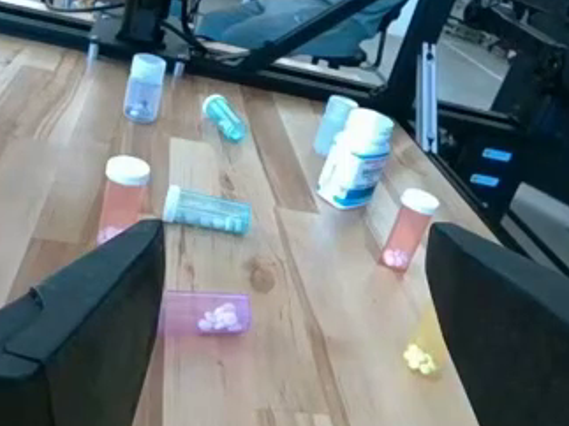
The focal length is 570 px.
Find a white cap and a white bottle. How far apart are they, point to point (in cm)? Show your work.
White cap: pixel (129, 171), depth ≈ 35.0 cm
White bottle: pixel (351, 171), depth ≈ 50.1 cm
Difference across the image ≈ 16.1 cm
Depth difference = 50.1 - 35.0 = 15.1 cm
Total distance = √(difference across the image² + depth difference²) = √(16.1² + 15.1²) = 22.1 cm
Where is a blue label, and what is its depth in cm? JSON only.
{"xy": [492, 154], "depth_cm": 85.1}
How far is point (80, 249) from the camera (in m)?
0.37
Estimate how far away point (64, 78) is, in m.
0.62
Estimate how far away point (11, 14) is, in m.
0.72
